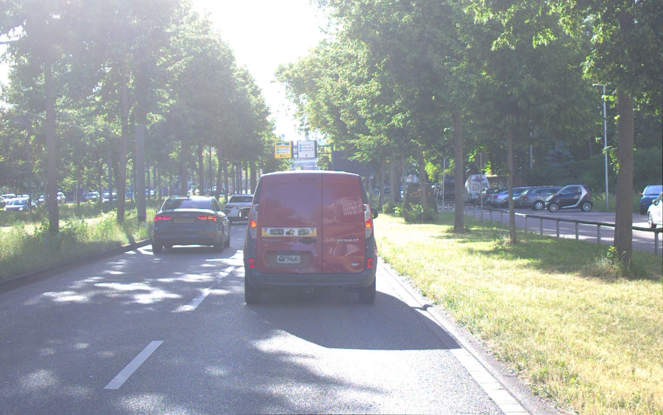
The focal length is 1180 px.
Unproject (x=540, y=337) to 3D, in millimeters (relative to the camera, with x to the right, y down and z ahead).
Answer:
(2028, 1281, 11384)

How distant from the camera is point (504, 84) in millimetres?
28674

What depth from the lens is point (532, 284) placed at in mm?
17438

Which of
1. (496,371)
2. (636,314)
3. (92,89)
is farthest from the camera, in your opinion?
(92,89)

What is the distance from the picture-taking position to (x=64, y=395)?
8.76 meters

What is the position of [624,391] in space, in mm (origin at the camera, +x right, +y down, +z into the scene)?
(2058, 1302, 8254)

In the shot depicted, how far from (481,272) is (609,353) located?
9.82 m

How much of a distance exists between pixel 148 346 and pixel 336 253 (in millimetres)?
3795

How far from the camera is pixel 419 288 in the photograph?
17.9 metres

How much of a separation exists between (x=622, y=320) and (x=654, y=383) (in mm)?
4114

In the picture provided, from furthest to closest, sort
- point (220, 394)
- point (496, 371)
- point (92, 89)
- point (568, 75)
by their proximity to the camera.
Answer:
1. point (92, 89)
2. point (568, 75)
3. point (496, 371)
4. point (220, 394)

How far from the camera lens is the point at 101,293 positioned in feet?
57.3

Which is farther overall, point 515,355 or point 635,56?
point 635,56

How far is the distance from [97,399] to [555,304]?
7.24 meters

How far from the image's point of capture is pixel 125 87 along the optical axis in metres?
39.8

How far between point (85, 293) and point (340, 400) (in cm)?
965

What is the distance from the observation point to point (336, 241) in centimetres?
1468

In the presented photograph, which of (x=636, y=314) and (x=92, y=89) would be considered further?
(x=92, y=89)

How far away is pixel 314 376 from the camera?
9.68 meters

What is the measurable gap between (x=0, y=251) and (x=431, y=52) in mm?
17691

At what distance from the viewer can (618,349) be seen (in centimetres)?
1030

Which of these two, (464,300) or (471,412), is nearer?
(471,412)

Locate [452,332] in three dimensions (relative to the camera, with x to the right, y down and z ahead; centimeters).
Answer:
(134, 138, 1278)
